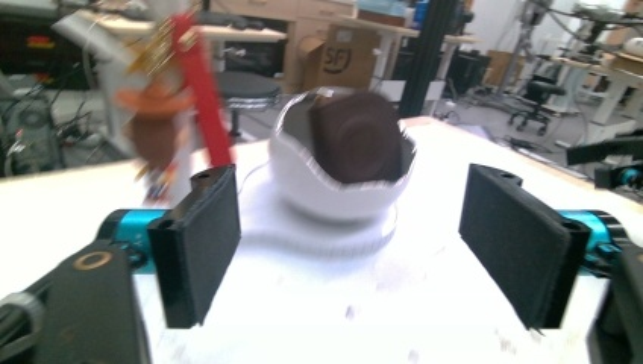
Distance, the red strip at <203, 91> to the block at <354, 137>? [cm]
13.2 cm
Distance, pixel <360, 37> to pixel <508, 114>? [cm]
224.8 cm
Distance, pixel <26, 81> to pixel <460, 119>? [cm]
304.6 cm
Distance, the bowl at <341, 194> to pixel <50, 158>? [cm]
147.5 cm
